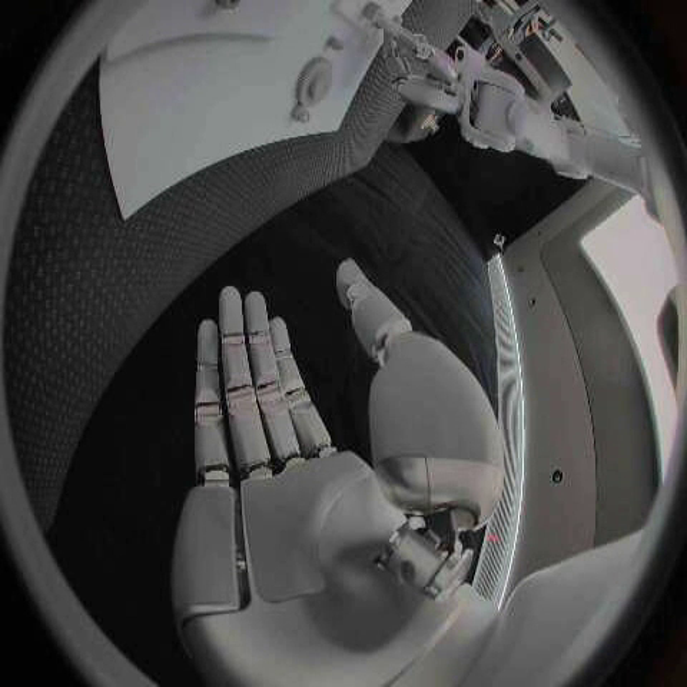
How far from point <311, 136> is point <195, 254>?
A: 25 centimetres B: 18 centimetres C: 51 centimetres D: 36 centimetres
A
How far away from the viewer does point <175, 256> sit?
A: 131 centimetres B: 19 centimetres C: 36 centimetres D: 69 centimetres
B
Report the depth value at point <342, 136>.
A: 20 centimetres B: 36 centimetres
B
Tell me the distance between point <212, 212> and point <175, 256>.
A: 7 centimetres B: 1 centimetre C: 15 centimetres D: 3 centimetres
A
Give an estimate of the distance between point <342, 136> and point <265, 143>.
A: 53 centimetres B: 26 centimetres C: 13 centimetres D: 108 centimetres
B
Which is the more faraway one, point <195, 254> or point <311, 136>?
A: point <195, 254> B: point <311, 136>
B
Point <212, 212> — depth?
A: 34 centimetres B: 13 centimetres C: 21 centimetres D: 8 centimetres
C
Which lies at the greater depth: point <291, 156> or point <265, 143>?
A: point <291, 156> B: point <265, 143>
A
